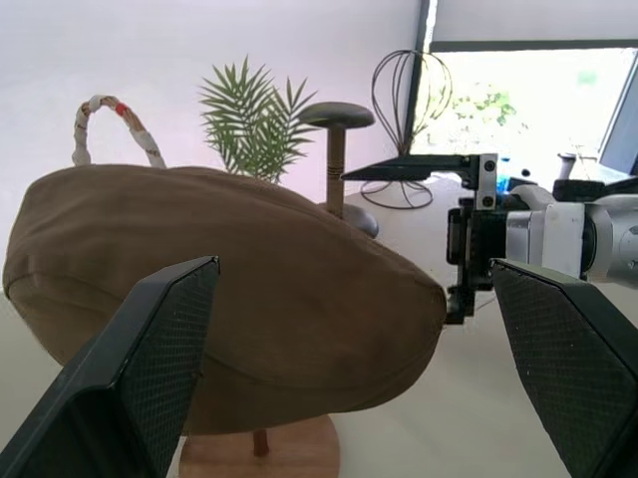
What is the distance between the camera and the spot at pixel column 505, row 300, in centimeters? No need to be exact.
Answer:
10
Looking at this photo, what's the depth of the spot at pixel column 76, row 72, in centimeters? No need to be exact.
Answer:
53
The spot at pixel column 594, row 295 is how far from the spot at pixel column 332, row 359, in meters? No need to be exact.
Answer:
0.10
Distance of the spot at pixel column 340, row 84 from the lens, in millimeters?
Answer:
790
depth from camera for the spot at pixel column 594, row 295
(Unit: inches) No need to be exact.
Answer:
3
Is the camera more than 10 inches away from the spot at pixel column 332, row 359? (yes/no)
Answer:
No
